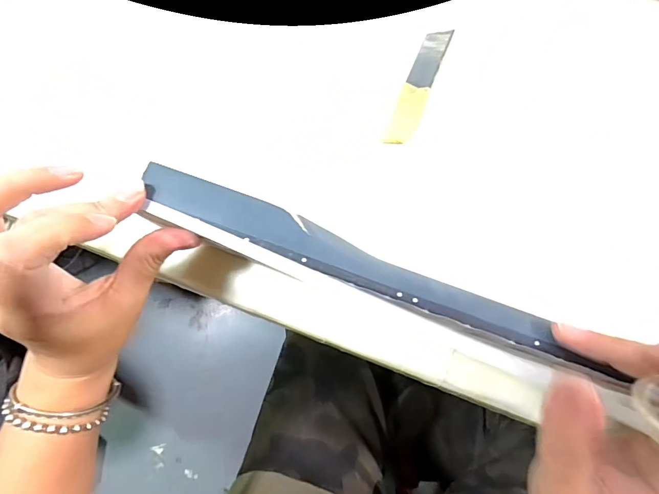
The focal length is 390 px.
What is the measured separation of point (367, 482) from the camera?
1.361ft

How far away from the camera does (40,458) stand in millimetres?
220

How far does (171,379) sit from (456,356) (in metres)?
0.868

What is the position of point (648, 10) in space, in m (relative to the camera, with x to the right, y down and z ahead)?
(0.244, -0.181, 0.298)

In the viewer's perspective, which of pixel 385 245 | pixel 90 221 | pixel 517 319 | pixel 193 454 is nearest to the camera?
pixel 90 221

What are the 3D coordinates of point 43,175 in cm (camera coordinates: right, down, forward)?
(-12.9, -3.2, 17.6)

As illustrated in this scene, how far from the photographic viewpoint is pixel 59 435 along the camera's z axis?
22.1cm

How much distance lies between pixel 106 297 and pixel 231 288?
2.74 inches

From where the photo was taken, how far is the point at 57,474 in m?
0.223

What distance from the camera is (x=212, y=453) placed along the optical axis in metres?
0.909

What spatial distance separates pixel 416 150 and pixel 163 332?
2.427 ft

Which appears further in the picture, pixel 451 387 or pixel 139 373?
pixel 139 373

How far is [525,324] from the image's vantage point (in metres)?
0.188

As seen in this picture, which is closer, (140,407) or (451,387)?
(451,387)

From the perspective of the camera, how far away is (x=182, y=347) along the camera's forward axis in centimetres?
94.3

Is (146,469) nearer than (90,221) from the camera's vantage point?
No

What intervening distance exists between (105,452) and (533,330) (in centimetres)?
104.5

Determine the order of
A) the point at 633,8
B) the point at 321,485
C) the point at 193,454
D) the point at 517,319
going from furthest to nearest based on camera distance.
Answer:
the point at 193,454
the point at 321,485
the point at 633,8
the point at 517,319

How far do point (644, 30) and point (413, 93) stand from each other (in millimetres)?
207

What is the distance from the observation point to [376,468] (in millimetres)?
426

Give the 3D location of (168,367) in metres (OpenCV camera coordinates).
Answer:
(-0.385, 0.288, 0.934)

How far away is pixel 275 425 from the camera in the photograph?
0.424 m

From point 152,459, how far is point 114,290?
2.961 ft
